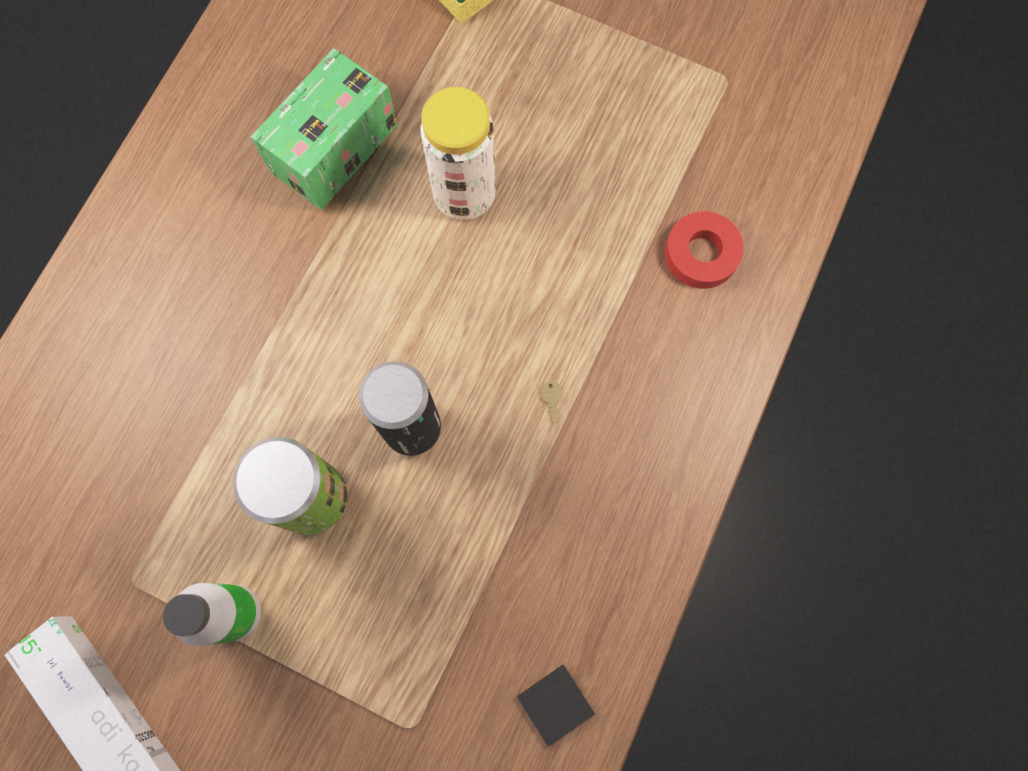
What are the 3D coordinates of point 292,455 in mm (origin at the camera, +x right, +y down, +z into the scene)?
(-168, 53, 667)

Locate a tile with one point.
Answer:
(555, 705)

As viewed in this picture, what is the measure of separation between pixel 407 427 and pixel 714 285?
0.34 m

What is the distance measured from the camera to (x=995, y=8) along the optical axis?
5.628 feet

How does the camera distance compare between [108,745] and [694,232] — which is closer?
[108,745]

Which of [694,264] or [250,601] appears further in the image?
[694,264]

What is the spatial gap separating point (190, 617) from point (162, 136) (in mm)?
485

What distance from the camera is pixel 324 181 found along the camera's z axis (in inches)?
32.04

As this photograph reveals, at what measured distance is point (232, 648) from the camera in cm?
75.3

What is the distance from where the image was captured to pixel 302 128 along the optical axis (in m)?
0.79

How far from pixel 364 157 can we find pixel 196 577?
41.9 cm

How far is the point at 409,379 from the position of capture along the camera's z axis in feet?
2.19

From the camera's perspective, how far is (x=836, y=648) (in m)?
1.43

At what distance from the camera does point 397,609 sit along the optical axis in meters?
0.76

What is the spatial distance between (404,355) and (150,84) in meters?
1.18

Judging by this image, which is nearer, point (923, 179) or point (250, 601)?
point (250, 601)

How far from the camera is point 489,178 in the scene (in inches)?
31.02

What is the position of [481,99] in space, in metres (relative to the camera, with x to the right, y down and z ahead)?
(-0.027, -0.233, 0.718)
